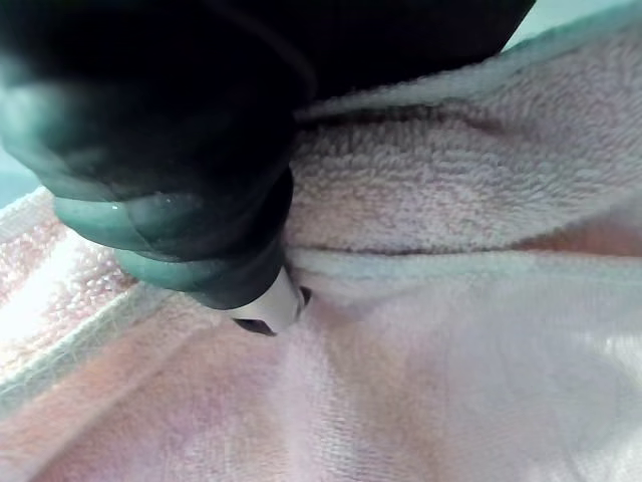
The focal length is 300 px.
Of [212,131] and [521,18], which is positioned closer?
[212,131]

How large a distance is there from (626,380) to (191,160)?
198 mm

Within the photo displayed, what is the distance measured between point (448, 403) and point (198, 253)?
11.4cm

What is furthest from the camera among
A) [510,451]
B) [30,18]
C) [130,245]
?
[510,451]

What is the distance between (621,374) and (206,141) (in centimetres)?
19.4

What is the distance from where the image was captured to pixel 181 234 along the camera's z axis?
61 millimetres

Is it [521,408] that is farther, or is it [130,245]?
[521,408]

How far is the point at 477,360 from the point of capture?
0.412 feet

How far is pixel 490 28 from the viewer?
0.233 ft

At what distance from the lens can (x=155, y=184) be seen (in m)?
0.05

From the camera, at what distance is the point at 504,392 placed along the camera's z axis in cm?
13.0

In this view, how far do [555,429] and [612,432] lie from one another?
0.03 m

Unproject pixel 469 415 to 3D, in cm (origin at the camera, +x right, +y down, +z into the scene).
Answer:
(6.4, 6.7, 12.5)

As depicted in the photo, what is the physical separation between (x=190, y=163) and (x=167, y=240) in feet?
0.06

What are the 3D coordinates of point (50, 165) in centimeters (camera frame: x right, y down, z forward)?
(-4.2, -1.4, 4.8)

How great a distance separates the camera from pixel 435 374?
0.12 meters

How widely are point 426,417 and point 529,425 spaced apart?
0.173 feet

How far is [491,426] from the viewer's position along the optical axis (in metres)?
0.13

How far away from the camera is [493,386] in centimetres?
12.8

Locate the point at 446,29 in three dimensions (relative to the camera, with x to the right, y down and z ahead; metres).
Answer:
(0.030, -0.049, 0.068)

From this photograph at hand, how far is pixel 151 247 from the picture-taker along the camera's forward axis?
0.208 feet

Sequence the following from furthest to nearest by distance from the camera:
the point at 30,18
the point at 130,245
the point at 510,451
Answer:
1. the point at 510,451
2. the point at 130,245
3. the point at 30,18

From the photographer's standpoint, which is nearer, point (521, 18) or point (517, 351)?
point (521, 18)
